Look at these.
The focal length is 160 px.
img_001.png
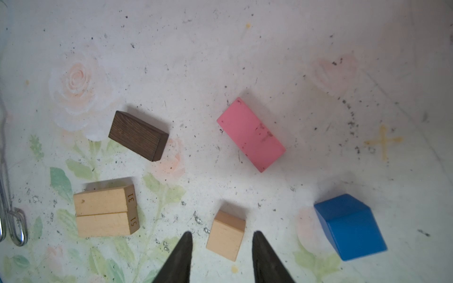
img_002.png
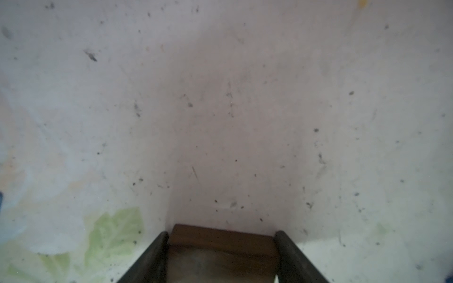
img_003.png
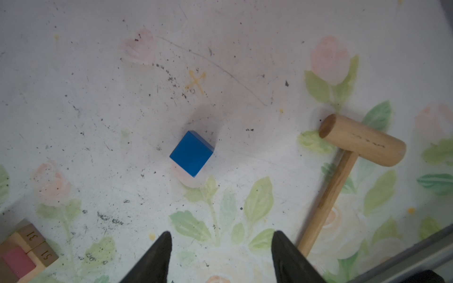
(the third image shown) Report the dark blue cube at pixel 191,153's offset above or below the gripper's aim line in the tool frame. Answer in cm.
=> 1.8 cm up
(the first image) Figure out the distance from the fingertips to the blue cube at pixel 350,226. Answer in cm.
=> 9.4 cm
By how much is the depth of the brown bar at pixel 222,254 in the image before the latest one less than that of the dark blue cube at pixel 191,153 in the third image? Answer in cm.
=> 6.6 cm
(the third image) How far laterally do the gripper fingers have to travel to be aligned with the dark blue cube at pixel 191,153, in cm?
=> 2.7 cm left
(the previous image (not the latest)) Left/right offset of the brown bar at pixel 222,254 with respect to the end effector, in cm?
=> 0.1 cm right
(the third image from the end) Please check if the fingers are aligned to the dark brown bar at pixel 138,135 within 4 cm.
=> no
